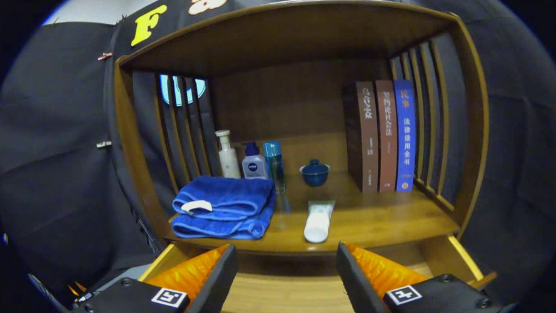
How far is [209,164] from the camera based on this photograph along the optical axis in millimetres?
538

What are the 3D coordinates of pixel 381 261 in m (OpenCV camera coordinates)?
(0.063, 0.073, 0.098)

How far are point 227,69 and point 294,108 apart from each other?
0.23 m

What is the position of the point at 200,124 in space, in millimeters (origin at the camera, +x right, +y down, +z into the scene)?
(-204, -99, 508)

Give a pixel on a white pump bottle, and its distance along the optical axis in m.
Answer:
(227, 155), 0.487 m

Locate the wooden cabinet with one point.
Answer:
(473, 139)

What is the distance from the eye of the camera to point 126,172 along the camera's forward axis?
3.493 ft

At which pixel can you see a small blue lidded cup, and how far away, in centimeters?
(314, 172), 47.7 centimeters

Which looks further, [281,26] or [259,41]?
[259,41]

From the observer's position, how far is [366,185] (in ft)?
1.36

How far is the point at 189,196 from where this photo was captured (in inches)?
13.41

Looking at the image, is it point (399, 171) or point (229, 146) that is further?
point (229, 146)

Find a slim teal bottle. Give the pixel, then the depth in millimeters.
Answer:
(274, 166), 466 millimeters

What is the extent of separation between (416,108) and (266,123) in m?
0.40

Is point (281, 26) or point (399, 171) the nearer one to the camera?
point (281, 26)

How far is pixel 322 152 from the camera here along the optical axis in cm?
57.8

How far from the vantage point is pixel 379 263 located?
0.10 m

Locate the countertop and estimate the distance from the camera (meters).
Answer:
(376, 218), 0.312 meters

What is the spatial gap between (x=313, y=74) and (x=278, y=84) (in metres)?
0.10

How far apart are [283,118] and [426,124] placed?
1.239 feet

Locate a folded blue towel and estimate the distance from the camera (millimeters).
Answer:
(223, 206), 337 millimeters

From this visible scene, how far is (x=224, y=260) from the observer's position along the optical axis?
111 mm

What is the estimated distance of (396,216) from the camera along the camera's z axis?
299mm
